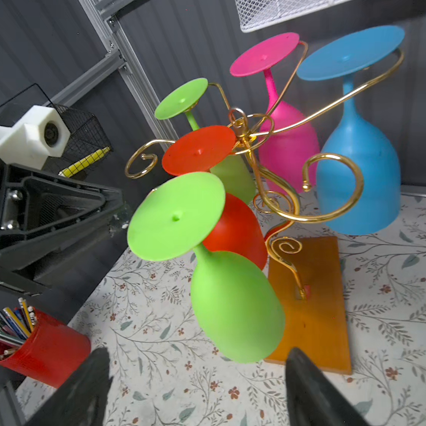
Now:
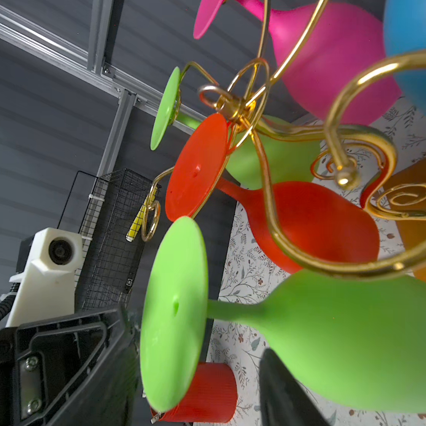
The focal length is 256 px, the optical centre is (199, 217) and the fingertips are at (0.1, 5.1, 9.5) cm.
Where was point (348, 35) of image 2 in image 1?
[303, 139]
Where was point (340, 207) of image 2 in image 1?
[257, 230]
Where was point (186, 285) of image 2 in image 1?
[199, 208]
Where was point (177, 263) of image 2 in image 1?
[189, 196]
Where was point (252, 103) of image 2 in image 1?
[254, 136]
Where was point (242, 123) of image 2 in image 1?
[244, 143]
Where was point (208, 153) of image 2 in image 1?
[213, 146]
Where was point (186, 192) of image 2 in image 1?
[184, 161]
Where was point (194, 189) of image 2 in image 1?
[193, 162]
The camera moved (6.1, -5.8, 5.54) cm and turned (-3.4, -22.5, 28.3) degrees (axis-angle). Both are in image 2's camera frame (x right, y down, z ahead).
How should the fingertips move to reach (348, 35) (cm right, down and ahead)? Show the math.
Match in image 1: (303, 139)
Lens distortion: small, but non-square pixels can throw off triangulation
Depth ~ 18.9 cm
Right of the camera ~ 11.1 cm
Down from the camera ~ -12.6 cm
Offset = (right, down, depth) - fingertips = (11.1, -12.6, 18.9) - (0.1, 5.1, 9.5) = (11.0, -17.7, 9.4) cm
Between the fingers? no
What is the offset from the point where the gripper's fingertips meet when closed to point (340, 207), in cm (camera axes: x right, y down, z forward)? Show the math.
Match in image 1: (257, 230)
Lens distortion: small
With the camera's turn undone = (257, 230) rotated by (3.4, 22.5, -28.3) degrees = (371, 154)
Shift in y = 154 - 207 = -53 px
Pixels from centre = 154 - 217 = -63 px
Depth = (focal length * move down - pixels from centre * move ahead) / shift = (256 * (-5.8) - (-63) * 5.54) / (-53) = (-1484.8 - (-349.02)) / (-53) = -1135.78 / (-53) = 21.4 cm
Right of the camera = (x - centre x) * depth / focal length = (340 - 199) * 21.4 / 256 = 11.8 cm
Down from the camera = (y - centre y) * depth / focal length = (207 - 217) * 21.4 / 256 = -0.8 cm
Offset = (right, down, depth) - fingertips = (11.8, -0.8, 21.4) - (0.1, 5.1, 9.5) = (11.7, -5.9, 11.9) cm
Between the fingers? no
